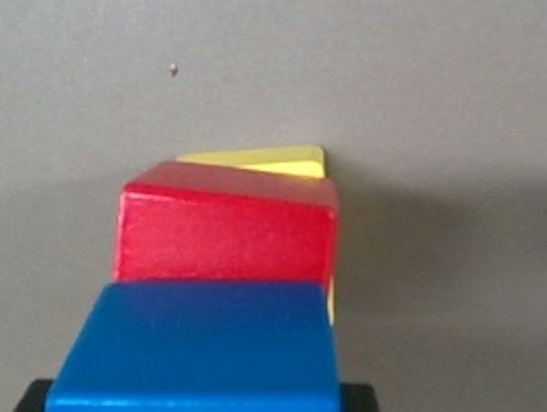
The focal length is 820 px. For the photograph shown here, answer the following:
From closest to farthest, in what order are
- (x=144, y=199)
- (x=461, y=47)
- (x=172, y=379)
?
1. (x=172, y=379)
2. (x=144, y=199)
3. (x=461, y=47)

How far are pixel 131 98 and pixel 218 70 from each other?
3.1 cm

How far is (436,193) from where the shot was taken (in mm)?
279

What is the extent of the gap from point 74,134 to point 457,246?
0.137 metres

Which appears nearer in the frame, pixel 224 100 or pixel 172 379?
pixel 172 379

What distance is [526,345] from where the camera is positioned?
28.7 cm

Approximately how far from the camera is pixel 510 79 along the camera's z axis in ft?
0.889

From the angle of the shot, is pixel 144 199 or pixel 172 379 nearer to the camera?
pixel 172 379

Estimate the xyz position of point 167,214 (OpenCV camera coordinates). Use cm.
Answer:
(-2.3, 0.2, 17.6)

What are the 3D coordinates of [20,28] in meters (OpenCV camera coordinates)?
(-0.087, -0.061, 0.275)

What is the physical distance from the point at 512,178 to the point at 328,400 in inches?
6.43

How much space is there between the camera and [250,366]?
144mm

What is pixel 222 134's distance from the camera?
0.278 m

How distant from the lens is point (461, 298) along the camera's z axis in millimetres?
285

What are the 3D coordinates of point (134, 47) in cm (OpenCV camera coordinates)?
(-4.7, -5.4, 27.5)

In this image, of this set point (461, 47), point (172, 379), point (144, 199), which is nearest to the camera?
point (172, 379)

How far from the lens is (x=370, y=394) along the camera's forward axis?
15.3 cm

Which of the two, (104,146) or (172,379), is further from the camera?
(104,146)

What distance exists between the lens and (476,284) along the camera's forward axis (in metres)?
0.284

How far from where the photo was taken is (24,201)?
0.286m

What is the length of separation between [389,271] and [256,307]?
12.6cm

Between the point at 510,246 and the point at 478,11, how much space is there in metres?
0.080
